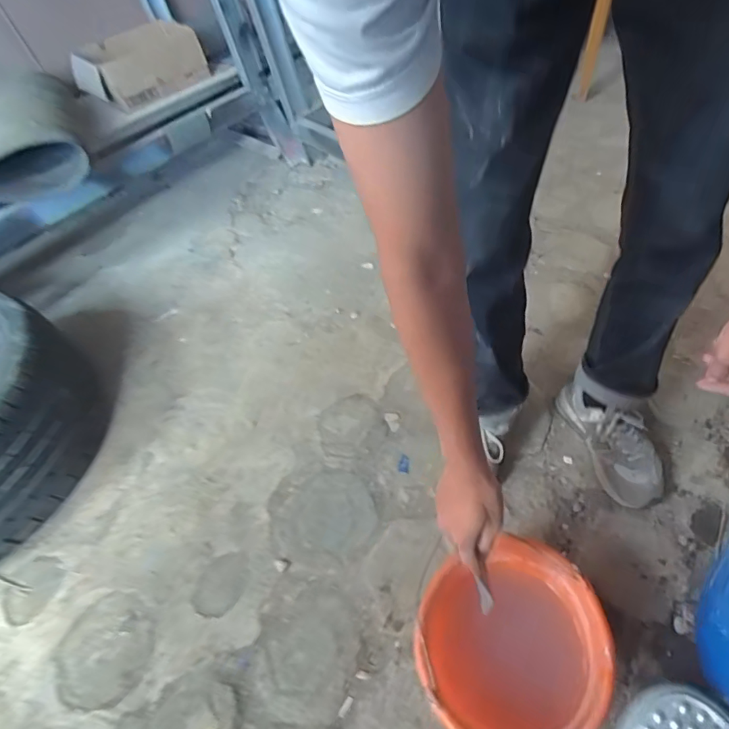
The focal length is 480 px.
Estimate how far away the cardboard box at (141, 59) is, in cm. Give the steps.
Edges: (78, 88), (200, 42)
True span ≈ 38.9 cm
Apparent span = sqrt((200 - 78)^2 + (88 - 42)^2) = 130 px
Distance from the camera = focal length * true span / apparent span = 480 * 38.9 / 130 = 143.6 cm
